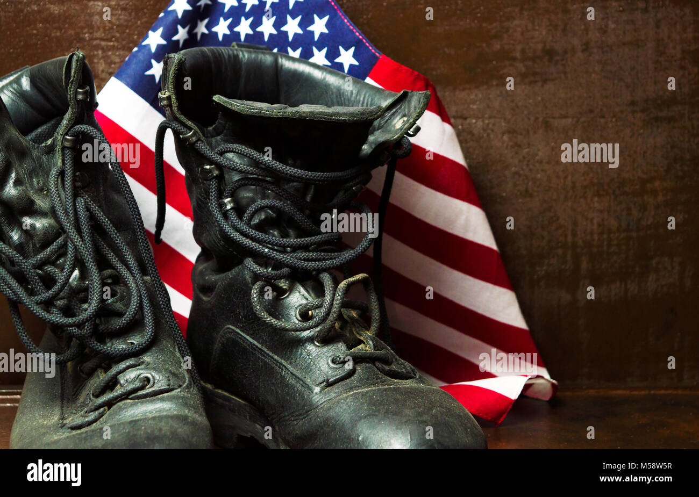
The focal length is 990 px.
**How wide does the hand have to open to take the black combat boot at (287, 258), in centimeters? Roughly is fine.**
Maybe 12 centimeters.

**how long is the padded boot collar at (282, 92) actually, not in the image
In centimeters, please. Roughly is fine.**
16 centimeters end to end.

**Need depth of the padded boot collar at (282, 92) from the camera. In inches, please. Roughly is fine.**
The padded boot collar at (282, 92) sits about 26 inches away.

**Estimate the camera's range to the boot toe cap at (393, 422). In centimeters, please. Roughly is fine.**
Looks like 52 centimeters.

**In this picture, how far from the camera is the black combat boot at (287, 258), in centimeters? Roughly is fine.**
Approximately 57 centimeters.

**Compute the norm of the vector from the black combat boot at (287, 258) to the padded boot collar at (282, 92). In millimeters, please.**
It's about 133 millimeters.

